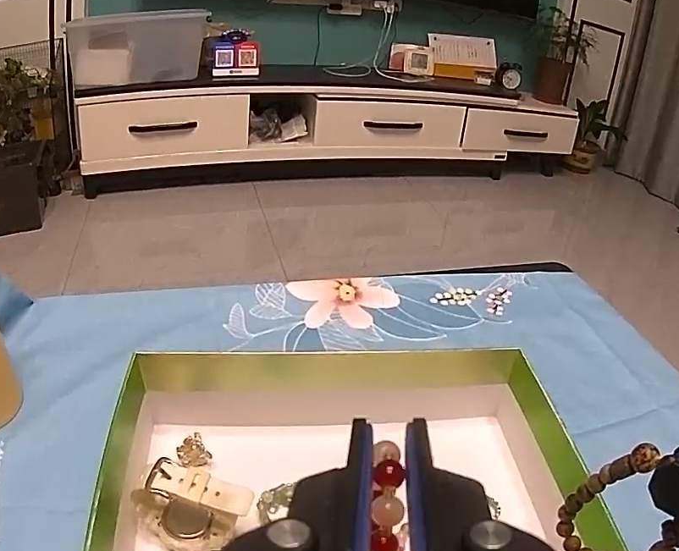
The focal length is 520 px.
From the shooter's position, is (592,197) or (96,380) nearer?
(96,380)

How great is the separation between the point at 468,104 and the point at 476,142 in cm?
17.5

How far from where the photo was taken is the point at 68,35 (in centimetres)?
140.8

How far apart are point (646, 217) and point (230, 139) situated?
1805mm

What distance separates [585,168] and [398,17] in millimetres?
1237

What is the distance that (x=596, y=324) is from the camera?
0.53m

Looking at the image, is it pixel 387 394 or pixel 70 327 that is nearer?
pixel 387 394

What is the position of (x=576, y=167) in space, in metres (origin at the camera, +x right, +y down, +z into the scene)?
(1.204, -0.570, 2.433)

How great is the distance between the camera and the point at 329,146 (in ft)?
6.20

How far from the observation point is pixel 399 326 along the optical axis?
1.649ft

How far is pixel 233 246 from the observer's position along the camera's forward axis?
1518 mm

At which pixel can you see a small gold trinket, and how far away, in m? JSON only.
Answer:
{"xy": [195, 450], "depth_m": 0.333}

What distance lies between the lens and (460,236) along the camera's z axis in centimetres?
170.6

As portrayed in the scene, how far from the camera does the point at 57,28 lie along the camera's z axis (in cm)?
159.7

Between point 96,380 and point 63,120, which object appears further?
point 63,120

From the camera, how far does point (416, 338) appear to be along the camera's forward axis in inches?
19.16

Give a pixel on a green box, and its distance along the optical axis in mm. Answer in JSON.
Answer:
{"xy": [115, 433], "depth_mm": 275}

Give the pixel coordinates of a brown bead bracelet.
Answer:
(598,518)

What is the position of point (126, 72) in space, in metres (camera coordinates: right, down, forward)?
(-0.721, -0.680, 1.548)

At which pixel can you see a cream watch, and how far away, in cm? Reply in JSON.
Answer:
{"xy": [187, 501], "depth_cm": 25.5}

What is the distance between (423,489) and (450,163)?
7.033 ft
